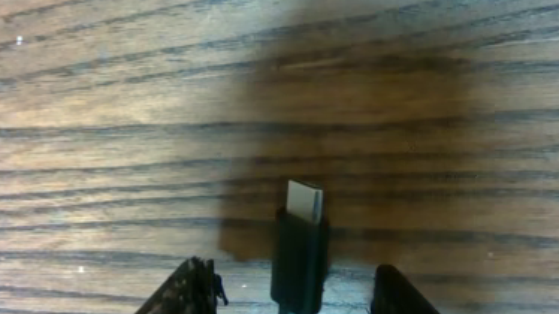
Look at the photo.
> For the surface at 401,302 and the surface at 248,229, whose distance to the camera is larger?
surface at 248,229
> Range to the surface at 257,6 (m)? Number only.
0.098
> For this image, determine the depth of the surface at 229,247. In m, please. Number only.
0.113
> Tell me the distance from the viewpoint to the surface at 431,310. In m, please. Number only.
0.074
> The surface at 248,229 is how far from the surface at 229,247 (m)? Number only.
0.007
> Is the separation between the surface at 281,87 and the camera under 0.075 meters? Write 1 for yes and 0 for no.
0
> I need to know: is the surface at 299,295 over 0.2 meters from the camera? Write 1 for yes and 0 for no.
0
